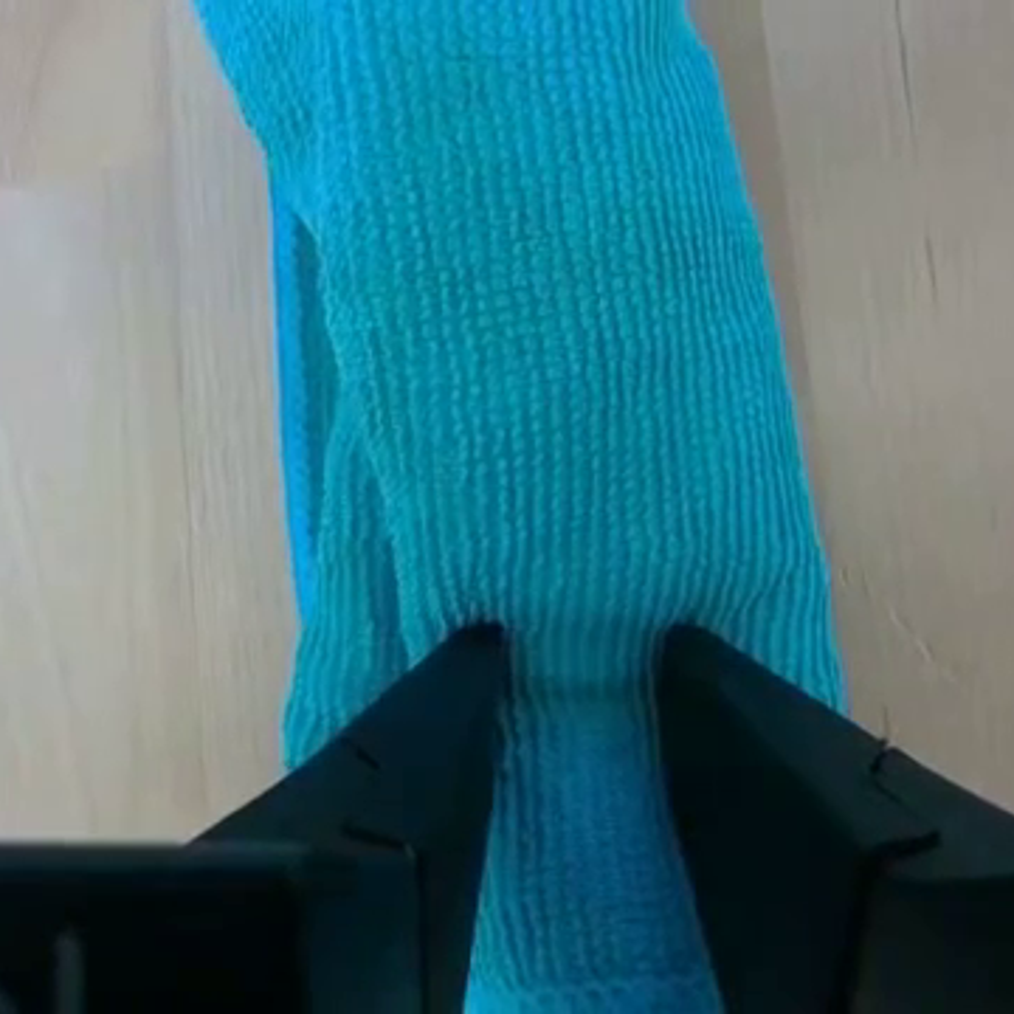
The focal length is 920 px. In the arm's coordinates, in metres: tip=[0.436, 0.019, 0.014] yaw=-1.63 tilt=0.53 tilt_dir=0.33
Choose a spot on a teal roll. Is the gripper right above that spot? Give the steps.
Teal roll: at (561, 609)
Spot straight below the gripper: (584, 675)
Offset right in the picture ≈ -0.001 m
Offset up in the picture ≈ 0.008 m
Picture right, in the arm's axes = (cos(yaw), sin(yaw)) = (cos(-1.63), sin(-1.63)) = (-0.059, -0.998)
Picture up, in the arm's axes = (-sin(yaw), cos(yaw)) = (0.998, -0.059)
Move = offset right × picture right + offset up × picture up = -0.001 × (-0.059, -0.998) + 0.008 × (0.998, -0.059) = (0.008, 0.001) m
New position = tip + move = (0.436, 0.019) + (0.008, 0.001) = (0.444, 0.020) m
Distance to move = √(0.008² + 0.001²) = 0.008 m
Lined up (within 0.02 m)? 0.008 < 0.02, so yes
